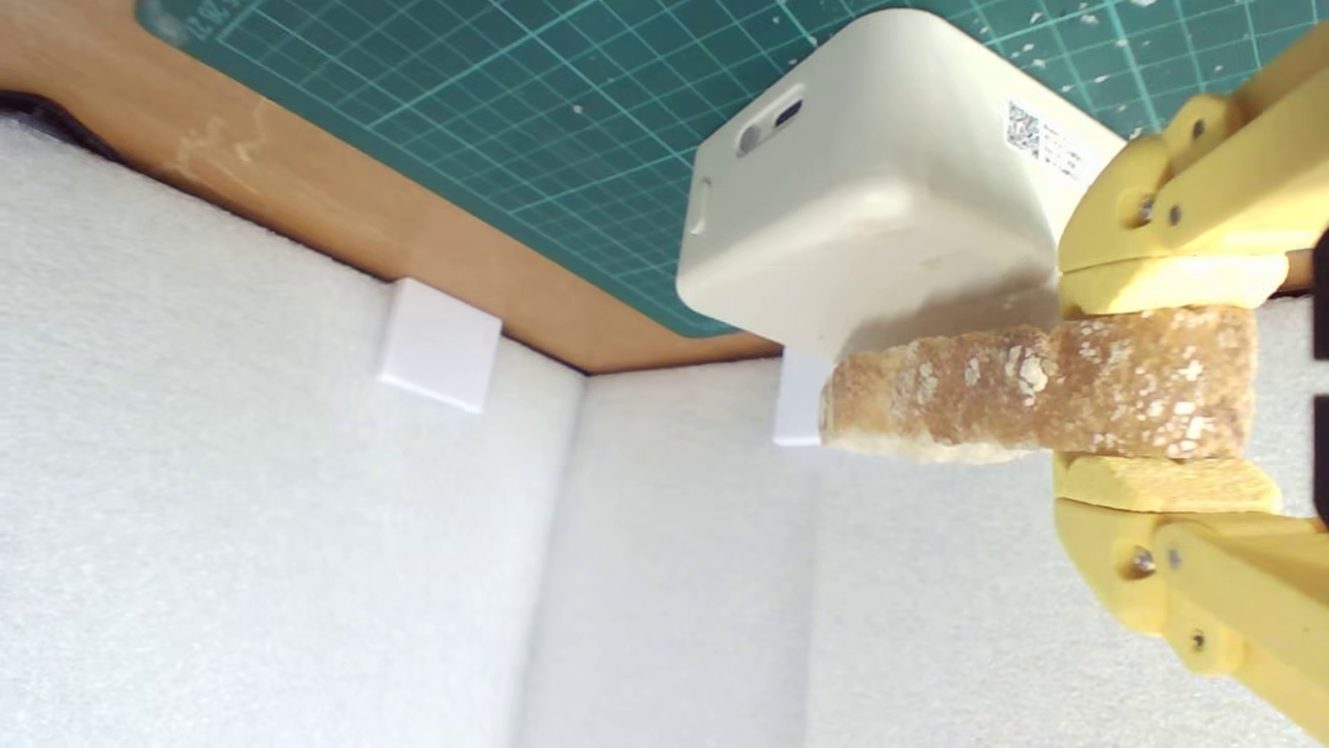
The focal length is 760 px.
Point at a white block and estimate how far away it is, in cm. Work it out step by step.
Pixel: (440, 336)
Edge pixels: (386, 326), (492, 363)
Size in pixels = √((492 - 386)² + (363 - 326)²) = 112 px
True size ≈ 7.6 cm
Distance from the camera = focal length · true size / size in pixels = 760 · 7.6 / 112 = 51.6 cm
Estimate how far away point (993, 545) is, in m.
0.365
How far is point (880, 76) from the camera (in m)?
0.209
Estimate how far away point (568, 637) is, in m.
0.534
